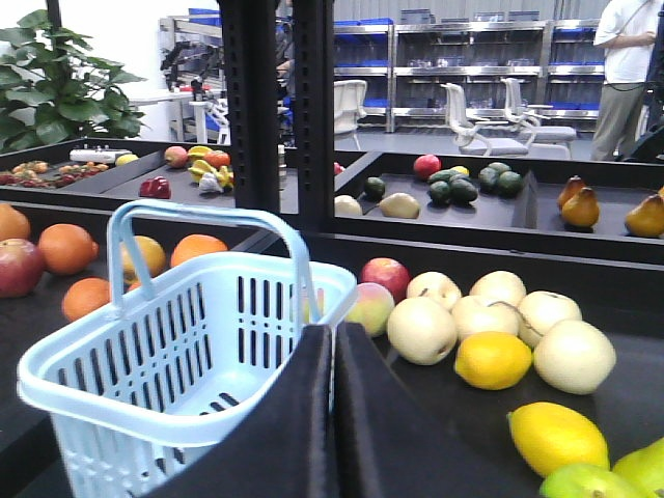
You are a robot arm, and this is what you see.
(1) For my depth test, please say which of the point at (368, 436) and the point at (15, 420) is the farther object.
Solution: The point at (15, 420)
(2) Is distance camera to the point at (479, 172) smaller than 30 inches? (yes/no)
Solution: No
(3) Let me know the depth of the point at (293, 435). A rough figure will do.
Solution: 3 inches
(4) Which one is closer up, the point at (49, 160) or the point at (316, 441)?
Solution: The point at (316, 441)
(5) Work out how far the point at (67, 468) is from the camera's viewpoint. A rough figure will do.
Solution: 15 inches
